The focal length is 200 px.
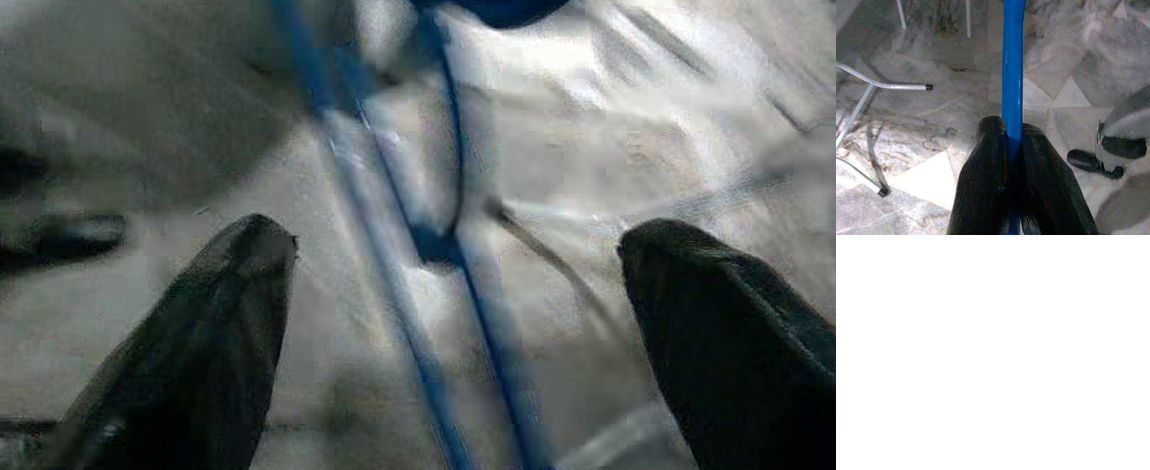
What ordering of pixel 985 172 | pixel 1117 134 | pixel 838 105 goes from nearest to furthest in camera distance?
pixel 985 172, pixel 1117 134, pixel 838 105

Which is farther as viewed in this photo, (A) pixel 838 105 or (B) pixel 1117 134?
(A) pixel 838 105

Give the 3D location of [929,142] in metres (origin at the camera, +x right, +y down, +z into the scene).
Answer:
(-0.269, 0.101, 0.811)

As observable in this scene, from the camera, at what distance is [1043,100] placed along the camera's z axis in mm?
857

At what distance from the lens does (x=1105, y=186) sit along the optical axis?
0.713m

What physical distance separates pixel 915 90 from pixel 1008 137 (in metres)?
0.927

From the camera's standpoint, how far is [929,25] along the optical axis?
105.5cm

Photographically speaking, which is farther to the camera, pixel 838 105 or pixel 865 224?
pixel 838 105

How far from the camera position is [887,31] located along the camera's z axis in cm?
107.0

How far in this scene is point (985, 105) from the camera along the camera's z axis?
0.850 meters

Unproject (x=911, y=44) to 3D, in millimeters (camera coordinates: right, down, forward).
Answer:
(-428, -381, 1017)

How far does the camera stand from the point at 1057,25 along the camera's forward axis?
1.012m

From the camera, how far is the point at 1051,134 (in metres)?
0.793

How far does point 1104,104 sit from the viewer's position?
0.849 m

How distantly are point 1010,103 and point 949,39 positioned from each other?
102.9 cm

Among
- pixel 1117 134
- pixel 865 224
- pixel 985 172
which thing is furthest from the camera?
pixel 865 224

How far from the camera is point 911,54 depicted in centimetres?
99.2

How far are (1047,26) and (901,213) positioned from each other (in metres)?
1.064

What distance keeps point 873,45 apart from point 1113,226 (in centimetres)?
133.6

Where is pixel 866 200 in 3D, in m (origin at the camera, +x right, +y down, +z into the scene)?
(-0.491, 0.318, 0.756)

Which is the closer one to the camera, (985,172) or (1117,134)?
(985,172)

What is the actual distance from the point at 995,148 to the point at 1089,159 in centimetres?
73.8

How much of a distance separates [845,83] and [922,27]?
47.4 cm
